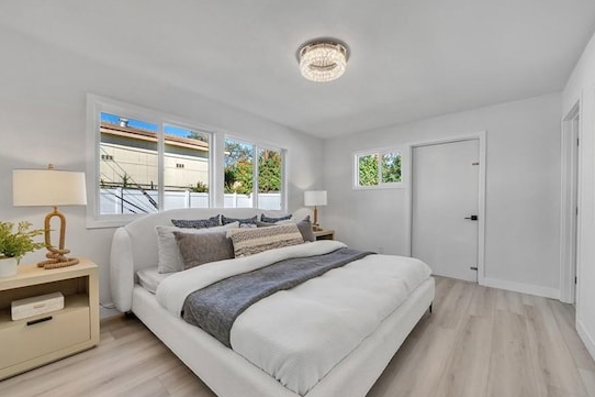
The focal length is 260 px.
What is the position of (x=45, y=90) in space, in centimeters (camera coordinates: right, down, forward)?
(-203, -87, 219)

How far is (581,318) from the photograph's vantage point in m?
1.97

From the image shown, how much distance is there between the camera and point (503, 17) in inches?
67.5

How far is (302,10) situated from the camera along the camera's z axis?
5.62 feet

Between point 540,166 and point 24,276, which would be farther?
point 540,166

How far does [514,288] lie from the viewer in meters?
3.02

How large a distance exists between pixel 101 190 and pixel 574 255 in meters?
4.80

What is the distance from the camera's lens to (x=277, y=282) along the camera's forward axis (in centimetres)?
174

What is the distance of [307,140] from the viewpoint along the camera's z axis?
468cm

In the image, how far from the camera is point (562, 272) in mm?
2683

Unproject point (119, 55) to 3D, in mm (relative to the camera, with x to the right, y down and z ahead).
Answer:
(-1521, -1219, 2316)

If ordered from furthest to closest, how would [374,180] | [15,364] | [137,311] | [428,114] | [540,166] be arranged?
[374,180] → [428,114] → [540,166] → [137,311] → [15,364]

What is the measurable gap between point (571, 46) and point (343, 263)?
8.22 feet

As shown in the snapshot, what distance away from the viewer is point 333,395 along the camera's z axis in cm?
103

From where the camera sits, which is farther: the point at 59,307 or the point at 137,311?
the point at 137,311

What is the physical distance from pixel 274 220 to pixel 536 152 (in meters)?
3.18

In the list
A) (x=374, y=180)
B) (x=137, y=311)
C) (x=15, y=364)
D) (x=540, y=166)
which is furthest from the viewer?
(x=374, y=180)

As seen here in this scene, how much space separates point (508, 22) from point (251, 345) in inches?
101

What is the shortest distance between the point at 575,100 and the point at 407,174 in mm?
1916

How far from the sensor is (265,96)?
3.08 metres

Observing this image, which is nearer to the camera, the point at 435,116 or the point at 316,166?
the point at 435,116

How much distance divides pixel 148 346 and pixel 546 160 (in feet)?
14.2

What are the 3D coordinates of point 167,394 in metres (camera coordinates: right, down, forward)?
(-0.74, 1.11, 1.47)
